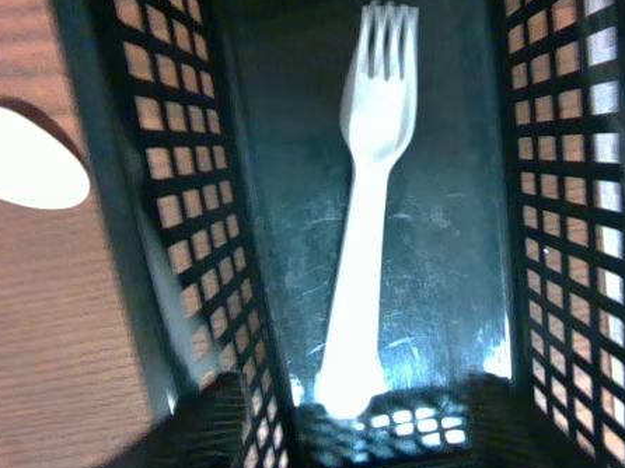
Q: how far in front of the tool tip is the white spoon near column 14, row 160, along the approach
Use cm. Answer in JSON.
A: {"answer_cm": 10.3}
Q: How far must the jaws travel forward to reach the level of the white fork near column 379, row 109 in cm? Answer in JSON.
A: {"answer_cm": 10.5}
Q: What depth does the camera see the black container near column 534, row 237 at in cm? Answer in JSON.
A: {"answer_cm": 16.5}
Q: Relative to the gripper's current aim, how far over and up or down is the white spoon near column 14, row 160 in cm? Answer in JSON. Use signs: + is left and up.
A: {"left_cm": 13.4, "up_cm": 2.0}
